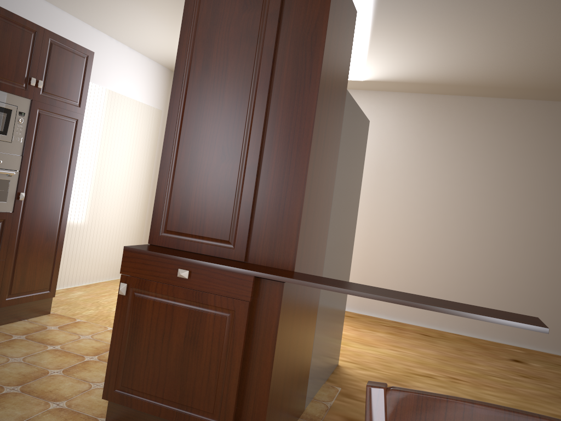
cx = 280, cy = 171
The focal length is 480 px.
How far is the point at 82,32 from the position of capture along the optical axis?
4402 millimetres

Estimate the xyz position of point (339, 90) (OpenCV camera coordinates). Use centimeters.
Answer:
(31, -42, 252)

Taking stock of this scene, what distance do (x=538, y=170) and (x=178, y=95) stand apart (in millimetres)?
3983

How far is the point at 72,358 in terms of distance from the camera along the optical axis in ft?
9.35

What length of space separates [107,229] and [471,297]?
381cm

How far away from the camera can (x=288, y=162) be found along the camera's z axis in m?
2.14

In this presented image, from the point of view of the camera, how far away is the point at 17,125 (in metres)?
3.18

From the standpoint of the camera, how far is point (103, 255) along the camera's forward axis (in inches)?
198

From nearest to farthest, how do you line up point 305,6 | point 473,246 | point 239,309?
point 239,309
point 305,6
point 473,246

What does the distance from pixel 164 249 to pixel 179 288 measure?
9.3 inches

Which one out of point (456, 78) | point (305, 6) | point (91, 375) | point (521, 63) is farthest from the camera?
point (456, 78)

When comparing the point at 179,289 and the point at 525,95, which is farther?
the point at 525,95

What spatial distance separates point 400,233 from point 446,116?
134 centimetres

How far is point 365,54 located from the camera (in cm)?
422

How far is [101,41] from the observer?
464 centimetres

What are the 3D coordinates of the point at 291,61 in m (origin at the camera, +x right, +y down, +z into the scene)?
(0.05, -0.50, 2.18)

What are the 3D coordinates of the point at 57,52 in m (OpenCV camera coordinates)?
(-1.57, -0.84, 3.42)

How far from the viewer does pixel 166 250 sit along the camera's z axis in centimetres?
218

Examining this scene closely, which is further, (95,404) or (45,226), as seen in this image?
(45,226)

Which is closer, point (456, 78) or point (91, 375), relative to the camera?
point (91, 375)

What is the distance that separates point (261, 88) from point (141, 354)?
1271 mm

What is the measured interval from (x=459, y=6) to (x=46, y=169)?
2.99 metres

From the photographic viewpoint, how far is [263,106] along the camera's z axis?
7.16 feet
